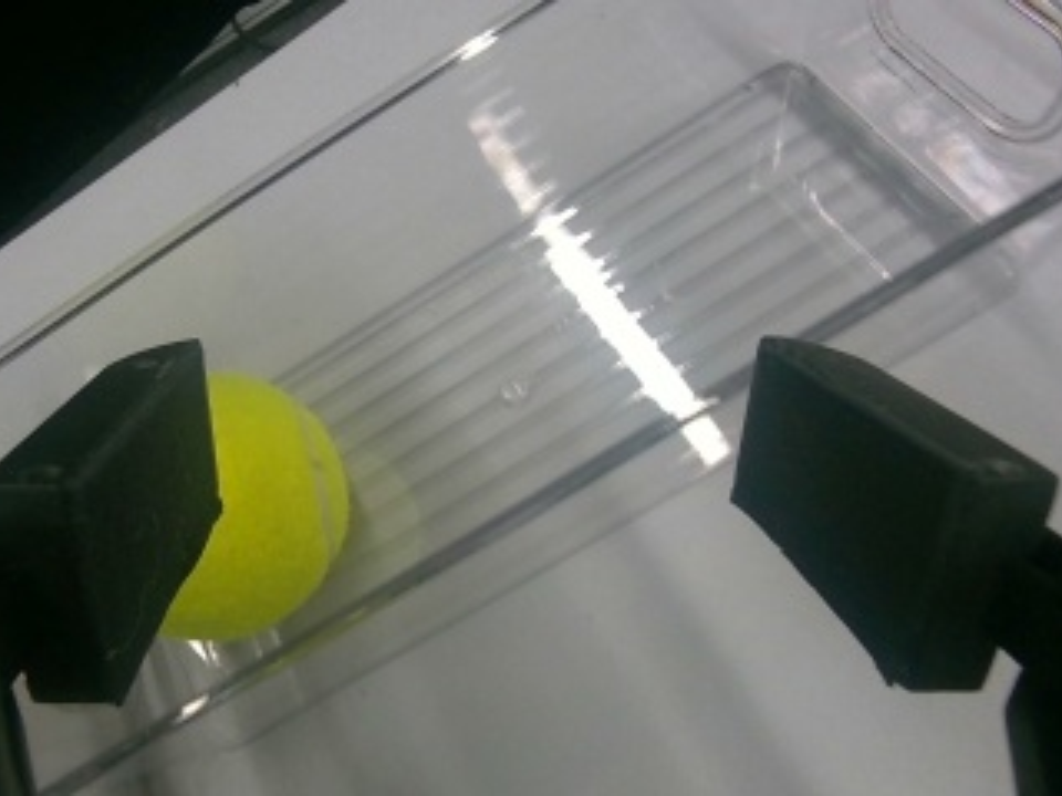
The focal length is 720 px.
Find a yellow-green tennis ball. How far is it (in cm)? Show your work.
Position in the image: (263, 505)
Edges: (245, 638), (290, 397)
Apparent span = √((290 − 245)² + (638 − 397)²) = 245 px
True span ≈ 6.0 cm
Depth = focal length × true span / apparent span = 720 × 6.0 / 245 = 17.6 cm
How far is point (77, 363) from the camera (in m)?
0.183
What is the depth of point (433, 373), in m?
0.219
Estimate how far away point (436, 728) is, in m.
0.188
